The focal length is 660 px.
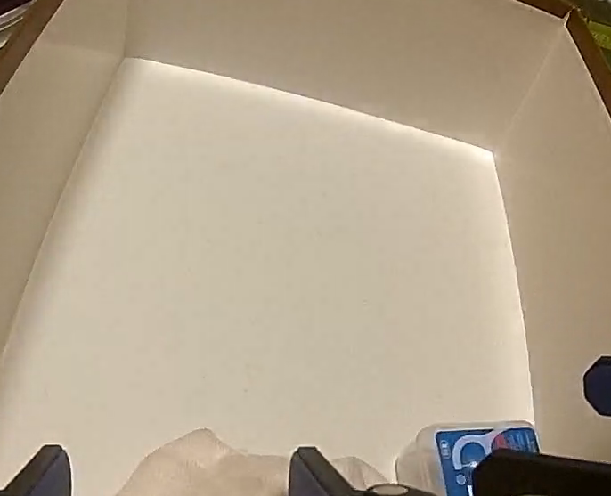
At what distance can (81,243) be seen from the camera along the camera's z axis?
274mm

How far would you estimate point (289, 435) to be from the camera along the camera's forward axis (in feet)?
0.808

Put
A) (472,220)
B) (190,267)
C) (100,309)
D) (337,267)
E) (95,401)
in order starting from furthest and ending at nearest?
(472,220), (337,267), (190,267), (100,309), (95,401)

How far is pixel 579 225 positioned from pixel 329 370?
131mm

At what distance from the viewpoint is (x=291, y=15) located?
33.8 centimetres

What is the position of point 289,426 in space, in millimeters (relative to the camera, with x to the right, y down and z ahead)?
(-5, 68, 248)

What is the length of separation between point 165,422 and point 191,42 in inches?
8.52

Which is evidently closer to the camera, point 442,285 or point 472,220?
point 442,285

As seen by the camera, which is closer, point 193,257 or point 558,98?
point 193,257

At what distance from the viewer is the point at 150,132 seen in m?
0.329

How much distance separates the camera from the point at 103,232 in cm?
28.1

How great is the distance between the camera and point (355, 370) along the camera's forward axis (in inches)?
10.76

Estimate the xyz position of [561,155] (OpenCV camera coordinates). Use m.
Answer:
(0.128, -0.047, 0.311)

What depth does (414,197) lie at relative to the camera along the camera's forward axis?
1.155 ft

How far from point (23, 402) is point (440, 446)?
0.152 metres

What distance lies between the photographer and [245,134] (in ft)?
1.135

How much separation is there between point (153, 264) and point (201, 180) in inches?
2.26

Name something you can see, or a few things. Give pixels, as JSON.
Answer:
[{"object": "blue floss-pick box", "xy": [476, 456]}]
